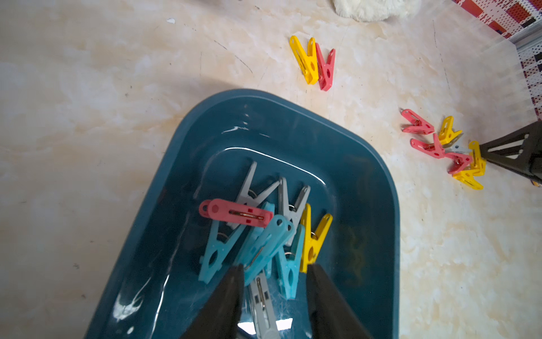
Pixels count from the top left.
> Determine whether the grey clothespin at pixel 292,214 is within 0.06 m of the end-effector fingertips.
(a) No (b) Yes
a
> How far away does the yellow clothespin at pixel 307,61 sit from the point where this was shot?
(a) 1.02 m (b) 0.47 m (c) 0.22 m (d) 2.21 m
c
> You're looking through the wrist camera. How would you move to aim straight at the yellow clothespin at pixel 307,61?
(a) 0.04 m to the left / 0.09 m up (b) 0.04 m to the right / 0.09 m up (c) 0.04 m to the right / 0.09 m down (d) 0.04 m to the left / 0.09 m down
b
> Is the yellow peg at pixel 448,136 to the gripper's left or to its right?
(a) left (b) right
b
> What distance along the pointing axis separates the jaws from the yellow peg at pixel 448,136?
(a) 0.45 m (b) 0.22 m
b
